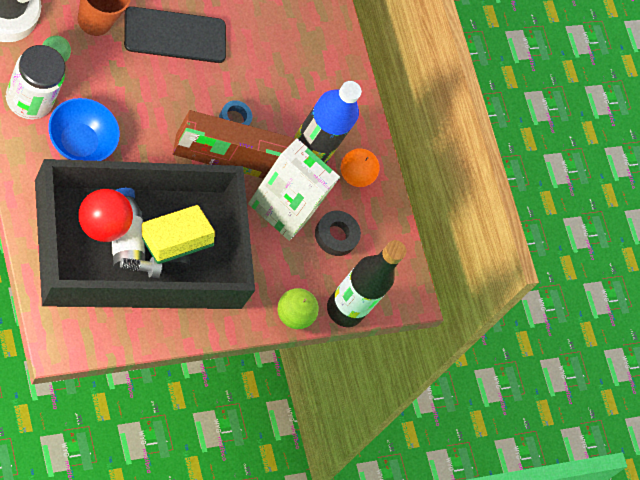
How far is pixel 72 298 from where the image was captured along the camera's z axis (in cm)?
295.0

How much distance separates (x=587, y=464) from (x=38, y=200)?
0.897 metres

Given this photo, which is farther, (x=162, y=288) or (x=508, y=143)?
(x=508, y=143)

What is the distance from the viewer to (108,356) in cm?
296.8

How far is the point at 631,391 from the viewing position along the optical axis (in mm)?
4276

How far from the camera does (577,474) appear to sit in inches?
105.50

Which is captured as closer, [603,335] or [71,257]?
[71,257]

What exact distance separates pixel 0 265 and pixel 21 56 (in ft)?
3.394

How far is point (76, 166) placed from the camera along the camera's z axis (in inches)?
117.64

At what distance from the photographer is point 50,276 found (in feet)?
9.548

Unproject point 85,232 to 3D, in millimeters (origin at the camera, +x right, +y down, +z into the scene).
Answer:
(-338, -11, 2968)

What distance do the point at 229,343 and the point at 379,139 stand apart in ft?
1.454

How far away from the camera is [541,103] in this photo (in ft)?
14.746

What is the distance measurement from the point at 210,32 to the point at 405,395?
732 millimetres

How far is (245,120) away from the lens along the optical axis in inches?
125.15

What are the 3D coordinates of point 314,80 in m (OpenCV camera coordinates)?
(-0.009, -0.253, 3.259)

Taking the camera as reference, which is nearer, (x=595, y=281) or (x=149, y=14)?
(x=149, y=14)
